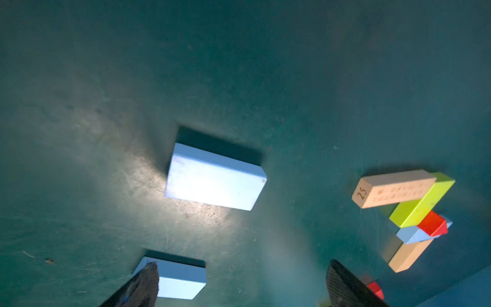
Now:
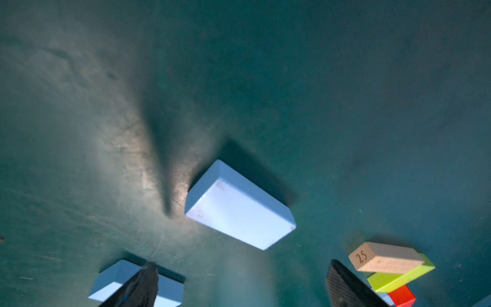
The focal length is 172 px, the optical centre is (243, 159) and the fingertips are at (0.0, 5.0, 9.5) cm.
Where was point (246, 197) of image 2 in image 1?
[207, 165]
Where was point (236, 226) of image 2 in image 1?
[212, 193]
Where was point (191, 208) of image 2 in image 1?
[166, 189]
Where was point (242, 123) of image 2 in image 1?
[179, 106]
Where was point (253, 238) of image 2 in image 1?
[235, 201]
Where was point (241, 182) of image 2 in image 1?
[198, 153]
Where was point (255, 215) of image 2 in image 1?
[223, 178]
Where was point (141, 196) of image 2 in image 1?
[132, 195]
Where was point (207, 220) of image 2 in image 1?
[181, 195]
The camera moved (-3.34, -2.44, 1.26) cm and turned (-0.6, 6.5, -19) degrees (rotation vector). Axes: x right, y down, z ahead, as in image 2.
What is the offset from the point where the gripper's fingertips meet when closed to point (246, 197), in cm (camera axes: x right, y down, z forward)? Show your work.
Same point in image 1: (207, 165)
Lens distortion: small
Without the rotation = (207, 165) rotated by (0.6, -6.5, 19) degrees = (187, 148)
Disparity in x = 187 − 246 = -59 px
Pixels from centre = 187 − 243 = -56 px
Depth = (focal length × move right − pixels from centre × move ahead) ÷ disparity = (172 × (-3.34) − (-56) × 1.26) ÷ (-59) = (-574.48 − (-70.56)) ÷ (-59) = -503.92 ÷ (-59) = 8.5 cm
Right of the camera = (x − centre x) × depth ÷ focal length = (246 − 243) × 8.5 ÷ 172 = 0.1 cm
Down from the camera = (y − centre y) × depth ÷ focal length = (197 − 159) × 8.5 ÷ 172 = 1.9 cm
Offset = (right, down, depth) − fingertips = (0.1, 1.9, 8.5) − (0.0, 5.0, 9.5) = (0.1, -3.1, -1.0) cm
Would the fingertips close on that exact spot? no
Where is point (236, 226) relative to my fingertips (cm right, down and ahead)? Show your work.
Same point in image 1: (212, 193)
Lens distortion: small
Without the rotation = (212, 193) rotated by (0.6, -6.5, 19) degrees = (182, 177)
Disparity in x = 182 − 236 = -54 px
Pixels from centre = 182 − 243 = -61 px
Depth = (focal length × move right − pixels from centre × move ahead) ÷ disparity = (172 × (-3.34) − (-61) × 1.26) ÷ (-54) = (-574.48 − (-76.86)) ÷ (-54) = -497.62 ÷ (-54) = 9.2 cm
Right of the camera ≈ -0.4 cm
Down from the camera ≈ 3.3 cm
Offset = (right, down, depth) − fingertips = (-0.4, 3.3, 9.2) − (0.0, 5.0, 9.5) = (-0.4, -1.7, -0.3) cm
Would the fingertips close on that exact spot? maybe
